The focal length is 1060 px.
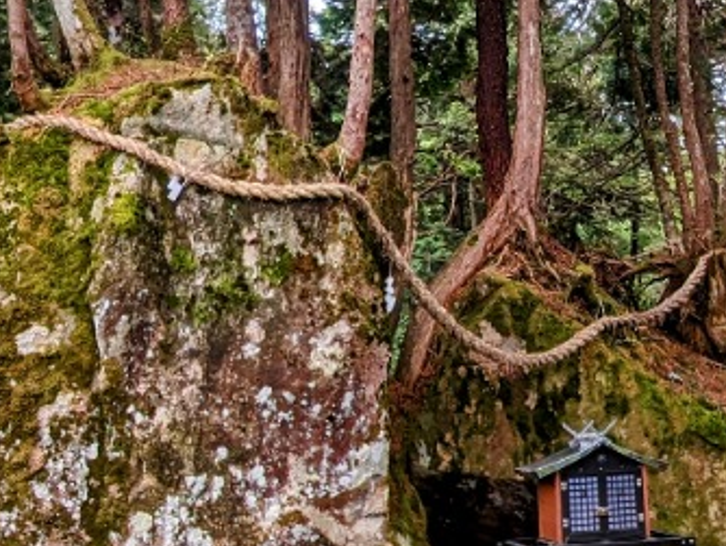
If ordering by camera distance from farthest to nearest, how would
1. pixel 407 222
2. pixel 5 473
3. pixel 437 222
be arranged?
pixel 437 222, pixel 407 222, pixel 5 473

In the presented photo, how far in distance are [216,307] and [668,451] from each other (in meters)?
3.80

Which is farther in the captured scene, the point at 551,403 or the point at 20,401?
the point at 551,403

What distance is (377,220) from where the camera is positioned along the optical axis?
289 inches

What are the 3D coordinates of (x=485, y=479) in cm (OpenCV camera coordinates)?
(99, 162, 855)

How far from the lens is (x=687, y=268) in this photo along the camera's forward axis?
10.0m

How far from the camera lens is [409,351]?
28.4 feet

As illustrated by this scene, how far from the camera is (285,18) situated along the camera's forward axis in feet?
30.0

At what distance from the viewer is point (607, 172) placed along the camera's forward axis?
14.6 meters

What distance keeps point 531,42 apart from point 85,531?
5.05m

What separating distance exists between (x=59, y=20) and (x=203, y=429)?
3723mm

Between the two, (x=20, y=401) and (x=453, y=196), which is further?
(x=453, y=196)

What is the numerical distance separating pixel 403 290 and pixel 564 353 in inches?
51.6

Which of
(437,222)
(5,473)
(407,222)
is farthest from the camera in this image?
(437,222)

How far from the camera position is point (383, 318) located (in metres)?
7.42

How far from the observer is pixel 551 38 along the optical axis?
44.0 ft

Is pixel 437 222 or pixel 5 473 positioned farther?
pixel 437 222

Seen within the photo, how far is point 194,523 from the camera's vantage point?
22.2 ft

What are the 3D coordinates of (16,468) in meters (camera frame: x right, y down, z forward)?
(-1.92, 1.08, 6.63)

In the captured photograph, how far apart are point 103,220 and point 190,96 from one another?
1041 millimetres

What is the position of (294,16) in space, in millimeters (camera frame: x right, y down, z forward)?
(-587, -2234, 9220)

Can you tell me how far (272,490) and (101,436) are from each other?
1064 millimetres

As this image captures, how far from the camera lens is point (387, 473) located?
727 centimetres
